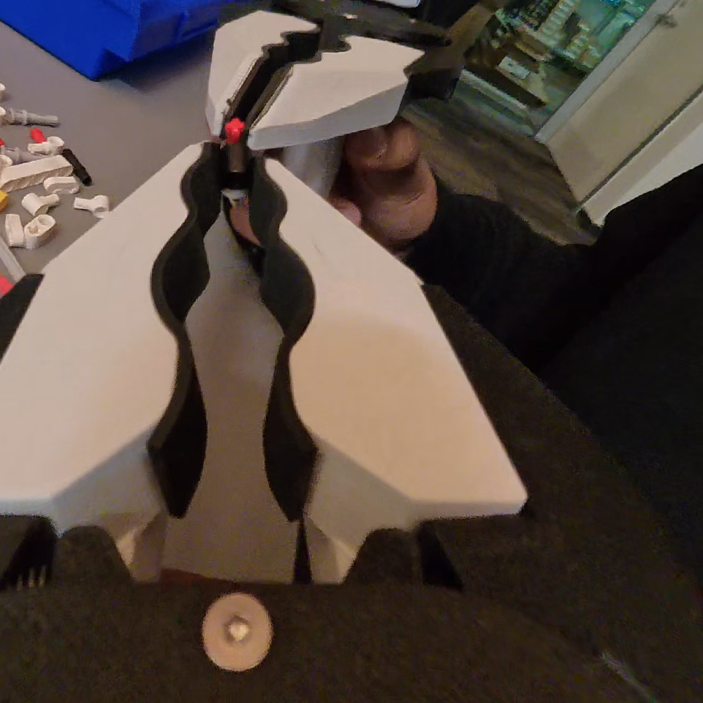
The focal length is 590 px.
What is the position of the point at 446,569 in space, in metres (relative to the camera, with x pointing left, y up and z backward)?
(-0.009, -0.021, -0.069)

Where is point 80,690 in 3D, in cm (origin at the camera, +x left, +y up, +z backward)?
(2.2, -2.6, -5.0)

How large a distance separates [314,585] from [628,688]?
2.6 cm

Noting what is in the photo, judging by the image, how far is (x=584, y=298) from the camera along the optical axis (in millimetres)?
369

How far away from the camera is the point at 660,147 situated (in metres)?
2.89

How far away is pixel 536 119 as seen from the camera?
4201 millimetres

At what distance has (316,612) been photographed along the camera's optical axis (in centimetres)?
5.7

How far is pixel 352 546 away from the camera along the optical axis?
0.08 metres

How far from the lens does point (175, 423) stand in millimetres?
74

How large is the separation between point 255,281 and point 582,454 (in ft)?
0.72

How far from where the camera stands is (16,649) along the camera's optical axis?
0.05 metres

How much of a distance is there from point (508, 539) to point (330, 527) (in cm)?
2.2

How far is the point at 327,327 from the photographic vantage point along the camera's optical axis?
3.51 inches

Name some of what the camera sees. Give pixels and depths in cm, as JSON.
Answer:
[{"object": "red pin", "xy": [234, 129], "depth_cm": 12.2}]
